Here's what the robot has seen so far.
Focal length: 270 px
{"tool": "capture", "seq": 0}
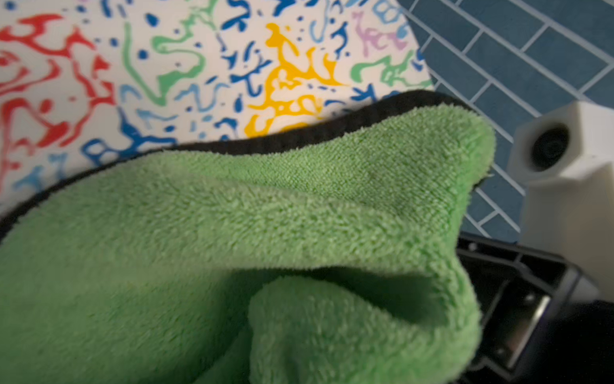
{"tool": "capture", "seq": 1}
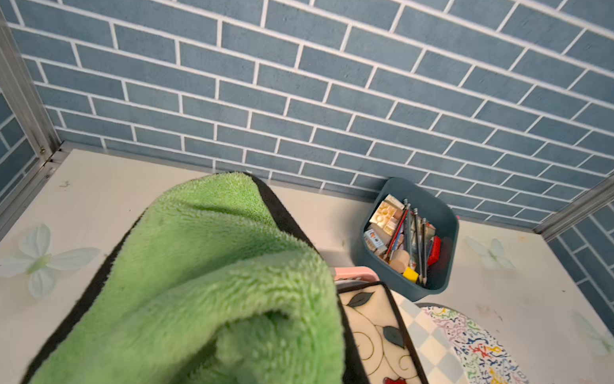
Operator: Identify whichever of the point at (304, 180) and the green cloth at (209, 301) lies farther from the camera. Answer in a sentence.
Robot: The more distant is the point at (304, 180).
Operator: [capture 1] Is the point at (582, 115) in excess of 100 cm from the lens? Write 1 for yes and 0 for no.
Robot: 0
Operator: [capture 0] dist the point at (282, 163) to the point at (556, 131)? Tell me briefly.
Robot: Roughly 13.2 cm in a straight line.
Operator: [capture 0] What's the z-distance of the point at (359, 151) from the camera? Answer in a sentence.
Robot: Its depth is about 8.6 cm.
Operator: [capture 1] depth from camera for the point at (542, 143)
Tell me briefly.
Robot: Roughly 55.9 cm from the viewpoint.
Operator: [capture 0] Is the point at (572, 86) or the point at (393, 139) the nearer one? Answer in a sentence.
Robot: I'd say the point at (393, 139).
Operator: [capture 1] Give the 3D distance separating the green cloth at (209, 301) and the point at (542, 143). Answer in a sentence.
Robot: It's about 71.0 cm.
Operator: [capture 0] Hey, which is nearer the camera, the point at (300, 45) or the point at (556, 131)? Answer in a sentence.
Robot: It's the point at (300, 45).
